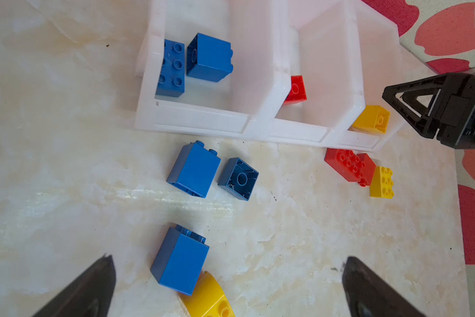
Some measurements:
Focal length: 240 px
### Plotting raw top-origin pixel (x, y) centers on a standard y-up chart, which point sits nearer the chart's top, the blue brick at (208, 51) or the small yellow brick at (382, 182)? Format: JSON
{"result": "the small yellow brick"}

### If a reach ended at the tall blue block at (171, 79) instead of the small yellow brick at (382, 182), which way must the arm go to fix it, right or left? Format: JSON
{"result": "right"}

### Would panning the wrist camera slightly right bring the small yellow brick at (382, 182) nearer the image centre? Format: JSON
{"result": "yes"}

### If a banner gradually covered the image from the bottom up, which of the small yellow brick at (382, 182) or the blue brick at (208, 51) would be hidden first? Format: JSON
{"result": "the small yellow brick"}

